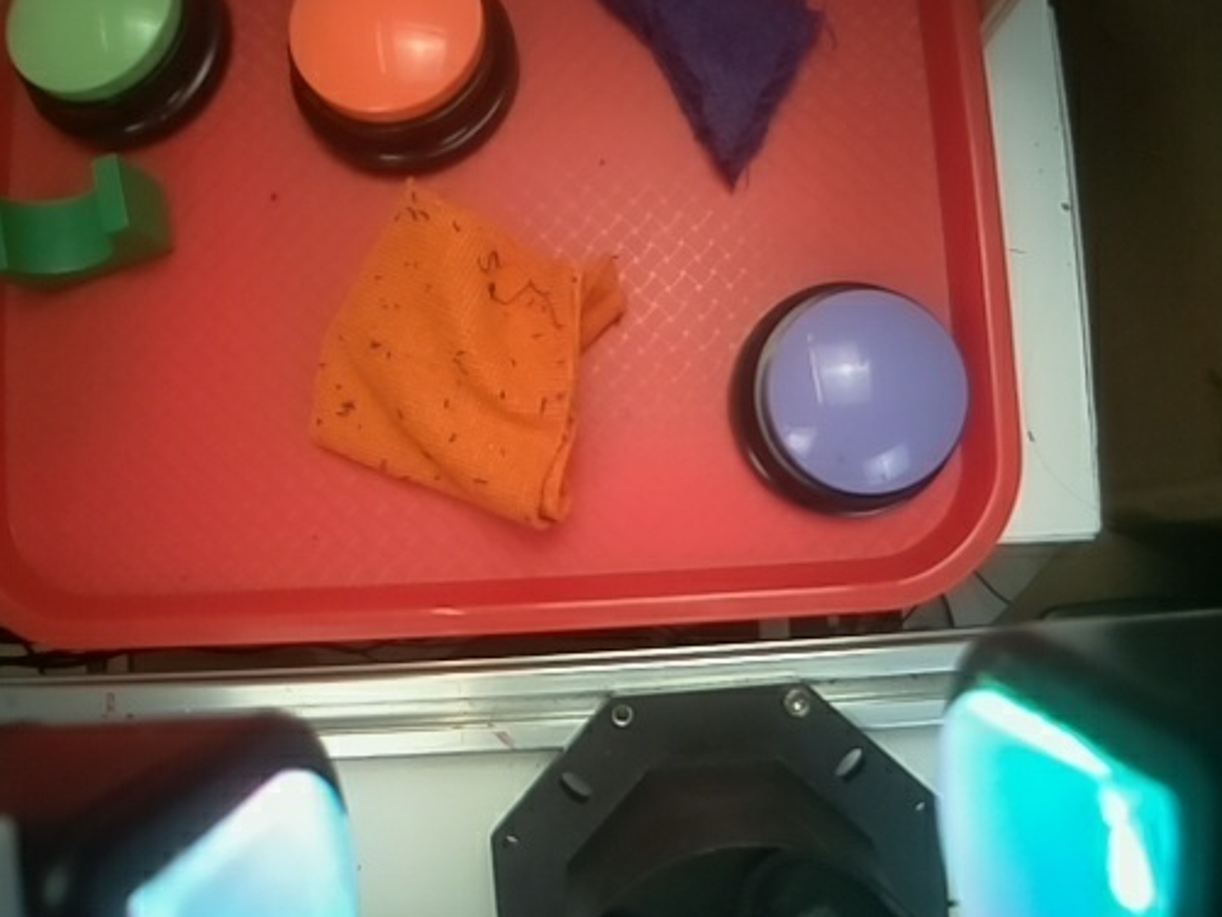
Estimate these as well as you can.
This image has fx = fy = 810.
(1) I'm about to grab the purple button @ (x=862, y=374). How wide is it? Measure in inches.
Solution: 3.0 inches.
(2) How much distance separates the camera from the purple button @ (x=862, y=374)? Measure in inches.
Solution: 11.0 inches.
